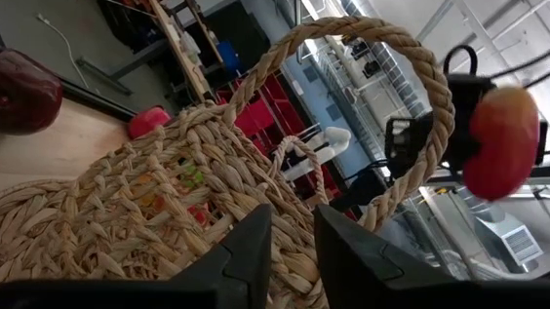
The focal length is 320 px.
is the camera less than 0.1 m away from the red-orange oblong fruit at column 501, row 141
nope
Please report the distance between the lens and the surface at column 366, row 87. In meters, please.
4.414 m
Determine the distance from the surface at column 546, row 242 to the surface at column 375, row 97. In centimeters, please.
258.4 cm
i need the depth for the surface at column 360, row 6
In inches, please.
155.6 in
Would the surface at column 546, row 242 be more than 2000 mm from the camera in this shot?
yep
